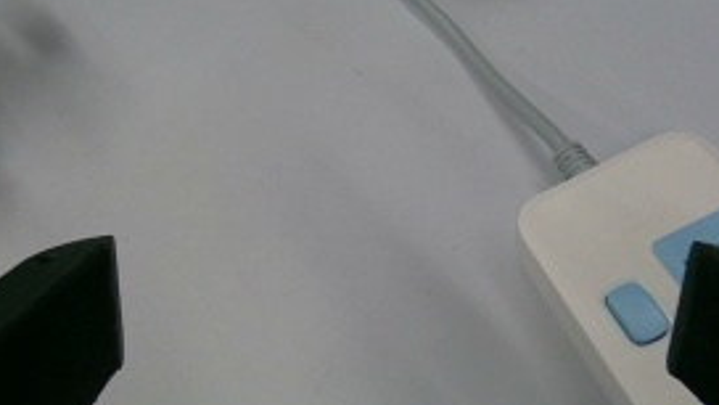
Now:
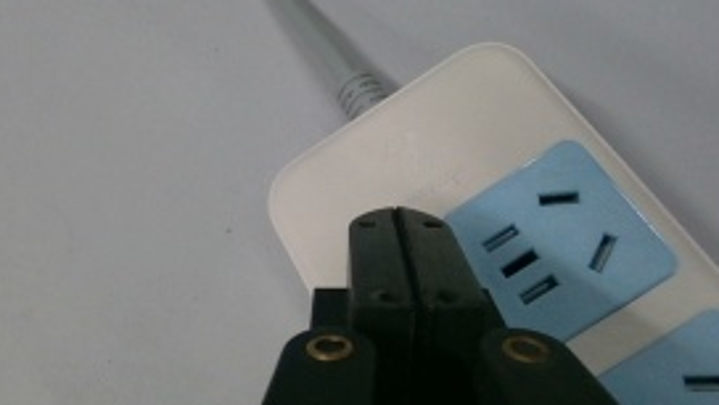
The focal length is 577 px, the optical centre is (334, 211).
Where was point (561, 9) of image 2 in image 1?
[716, 115]
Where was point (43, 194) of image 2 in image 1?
[296, 210]
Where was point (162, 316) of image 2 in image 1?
[401, 306]
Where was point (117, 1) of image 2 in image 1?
[355, 75]
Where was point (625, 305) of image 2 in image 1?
out of view
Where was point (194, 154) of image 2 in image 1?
[424, 191]
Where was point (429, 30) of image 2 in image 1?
[611, 120]
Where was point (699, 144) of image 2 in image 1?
out of view
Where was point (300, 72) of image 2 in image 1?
[509, 140]
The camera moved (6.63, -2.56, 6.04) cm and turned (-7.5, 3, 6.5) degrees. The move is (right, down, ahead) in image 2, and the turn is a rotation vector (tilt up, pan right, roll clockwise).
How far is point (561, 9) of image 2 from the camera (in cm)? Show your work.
Same point in image 1: (716, 115)
Lens distortion: small
Without the rotation = (716, 115) rotated by (7.5, -3, -6.5) degrees = (669, -2)
Disparity in x = 669 − 561 = 108 px
Pixels from centre = 669 − 334 = 335 px
Depth = (focal length × move right − pixels from centre × move ahead) / disparity = (577 × 6.63 − 335 × 6.04) / 108 = (3825.51 − 2023.4) / 108 = 1802.11 / 108 = 16.7 cm
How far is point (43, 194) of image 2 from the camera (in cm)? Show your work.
Same point in image 1: (296, 210)
Lens distortion: small
Without the rotation = (296, 210) rotated by (7.5, -3, -6.5) degrees = (261, 140)
Disparity in x = 261 − 43 = 218 px
Pixels from centre = 261 − 334 = -73 px
Depth = (focal length × move right − pixels from centre × move ahead) / disparity = (577 × 6.63 − (-73) × 6.04) / 218 = (3825.51 − (-440.92)) / 218 = 4266.43 / 218 = 19.6 cm
